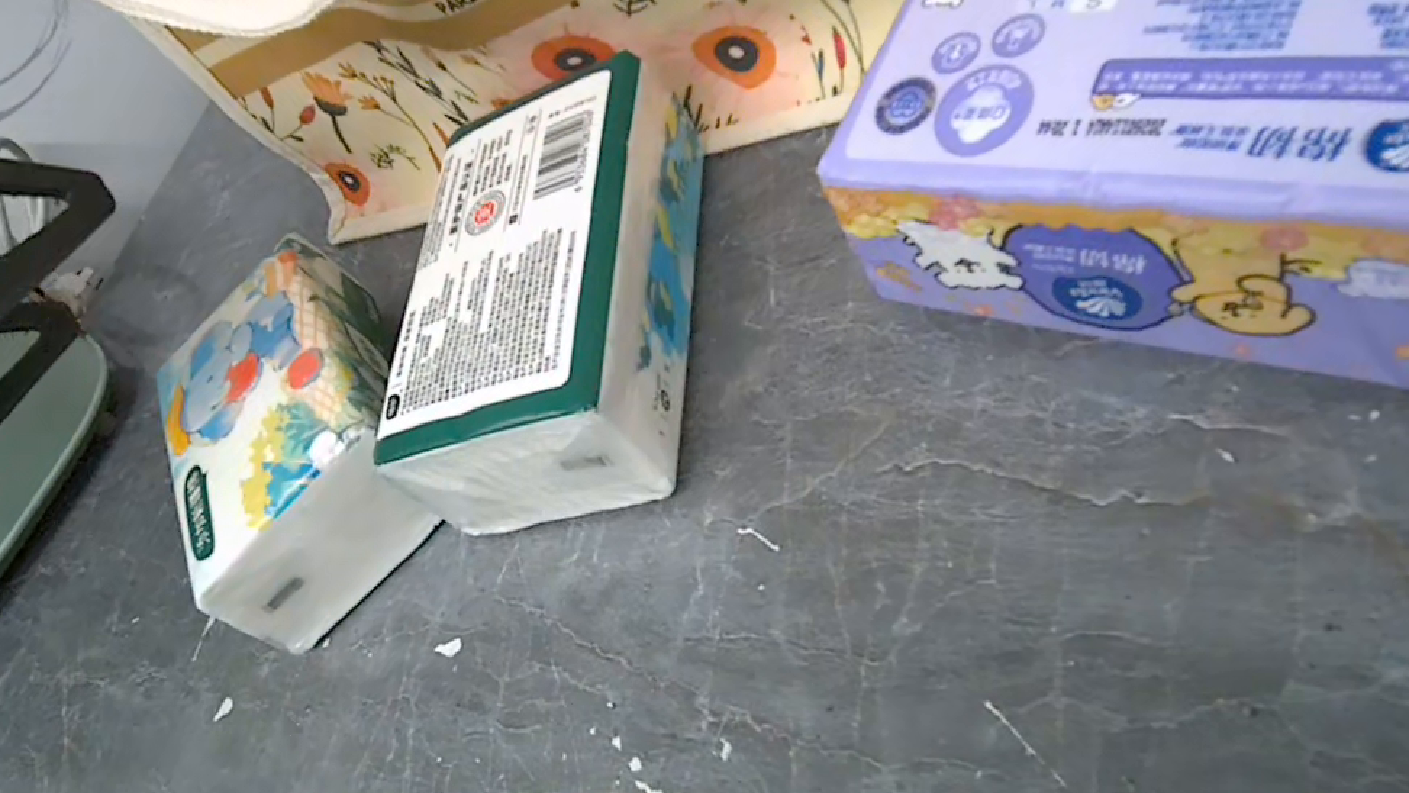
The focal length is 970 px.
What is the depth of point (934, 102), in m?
0.238
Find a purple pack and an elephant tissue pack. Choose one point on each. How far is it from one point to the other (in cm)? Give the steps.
Purple pack: at (1203, 128), depth: about 19.5 cm
Elephant tissue pack: at (276, 382), depth: about 36.5 cm
Offset across the image: about 24.1 cm
Depth offset = 36.5 - 19.5 = 17.0 cm
Distance = sqrt(offset across the image^2 + depth offset^2) = sqrt(24.1^2 + 17.0^2) = 29.5 cm
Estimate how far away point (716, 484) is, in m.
0.302
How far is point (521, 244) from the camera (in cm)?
31.4
